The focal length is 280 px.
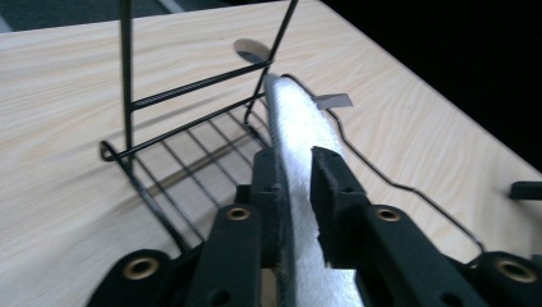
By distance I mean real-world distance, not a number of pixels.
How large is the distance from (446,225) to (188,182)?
0.241 metres

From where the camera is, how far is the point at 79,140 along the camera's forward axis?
181 mm

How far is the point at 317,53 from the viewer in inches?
14.84

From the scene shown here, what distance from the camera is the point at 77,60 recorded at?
219 mm

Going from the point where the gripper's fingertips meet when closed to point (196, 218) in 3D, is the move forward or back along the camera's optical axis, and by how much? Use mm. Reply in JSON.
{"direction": "forward", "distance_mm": 64}

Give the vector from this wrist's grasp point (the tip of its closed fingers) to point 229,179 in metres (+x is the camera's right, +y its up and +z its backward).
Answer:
(-0.040, -0.012, -0.091)

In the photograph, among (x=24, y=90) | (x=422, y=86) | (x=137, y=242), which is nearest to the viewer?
(x=137, y=242)

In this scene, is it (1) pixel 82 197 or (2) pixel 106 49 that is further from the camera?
(2) pixel 106 49

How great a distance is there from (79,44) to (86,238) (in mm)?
171

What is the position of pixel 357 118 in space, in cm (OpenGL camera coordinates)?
(9.8, 4.0, -31.6)

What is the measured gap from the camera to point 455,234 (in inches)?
10.28

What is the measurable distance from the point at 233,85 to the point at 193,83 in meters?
0.121

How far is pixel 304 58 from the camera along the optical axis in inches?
14.05

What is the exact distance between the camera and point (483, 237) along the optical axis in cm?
27.4

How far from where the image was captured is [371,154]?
28.6 cm

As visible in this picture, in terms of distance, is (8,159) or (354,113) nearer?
(8,159)

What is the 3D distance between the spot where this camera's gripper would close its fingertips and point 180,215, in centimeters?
9.6

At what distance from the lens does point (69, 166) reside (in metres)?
0.168

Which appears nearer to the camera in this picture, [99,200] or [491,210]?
[99,200]

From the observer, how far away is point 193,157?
20.5 centimetres

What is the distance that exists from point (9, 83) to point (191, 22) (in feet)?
0.602

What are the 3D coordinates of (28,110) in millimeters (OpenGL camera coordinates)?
(-159, 28, -180)

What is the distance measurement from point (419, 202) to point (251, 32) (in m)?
0.273

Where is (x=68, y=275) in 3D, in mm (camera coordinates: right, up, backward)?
(-100, -60, -136)

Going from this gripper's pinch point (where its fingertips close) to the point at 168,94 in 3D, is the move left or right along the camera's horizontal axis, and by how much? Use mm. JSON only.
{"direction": "left", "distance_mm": 63}

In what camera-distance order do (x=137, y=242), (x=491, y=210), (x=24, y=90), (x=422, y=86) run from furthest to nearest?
(x=422, y=86), (x=491, y=210), (x=24, y=90), (x=137, y=242)

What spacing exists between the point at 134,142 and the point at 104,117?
0.100 feet
